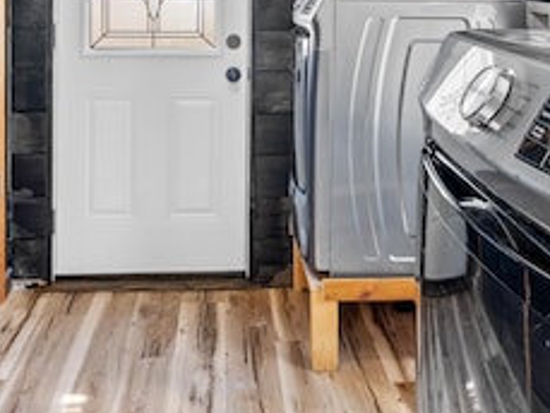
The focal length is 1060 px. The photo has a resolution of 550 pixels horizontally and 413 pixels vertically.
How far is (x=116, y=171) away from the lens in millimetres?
4309

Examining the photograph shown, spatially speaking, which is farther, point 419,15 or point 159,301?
point 159,301

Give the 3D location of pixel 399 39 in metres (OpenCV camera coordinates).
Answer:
(0.39, -0.52, 3.23)

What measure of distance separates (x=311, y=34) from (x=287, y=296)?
1280 mm

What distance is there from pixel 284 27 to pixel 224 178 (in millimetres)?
669

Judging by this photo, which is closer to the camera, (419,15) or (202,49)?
(419,15)

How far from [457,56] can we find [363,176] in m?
1.87

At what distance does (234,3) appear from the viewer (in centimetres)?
423

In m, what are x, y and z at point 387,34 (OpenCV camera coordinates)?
(0.35, -0.53, 3.24)

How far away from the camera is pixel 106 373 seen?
133 inches

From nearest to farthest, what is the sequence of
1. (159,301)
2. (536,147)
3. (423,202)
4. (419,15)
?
1. (536,147)
2. (423,202)
3. (419,15)
4. (159,301)

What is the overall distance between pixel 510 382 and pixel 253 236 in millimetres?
3274

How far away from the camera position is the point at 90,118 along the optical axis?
4.25 metres

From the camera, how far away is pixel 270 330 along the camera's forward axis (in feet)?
12.5

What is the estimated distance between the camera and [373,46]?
10.6 ft

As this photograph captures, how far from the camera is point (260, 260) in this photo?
437 cm

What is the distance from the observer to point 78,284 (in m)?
4.32

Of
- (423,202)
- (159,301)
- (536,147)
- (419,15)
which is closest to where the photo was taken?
(536,147)

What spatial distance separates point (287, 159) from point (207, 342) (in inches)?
37.6

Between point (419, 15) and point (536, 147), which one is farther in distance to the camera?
point (419, 15)

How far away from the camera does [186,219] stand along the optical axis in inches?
172

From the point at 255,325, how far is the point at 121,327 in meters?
0.48

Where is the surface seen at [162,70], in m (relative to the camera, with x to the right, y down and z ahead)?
(-0.46, -0.55, 4.25)
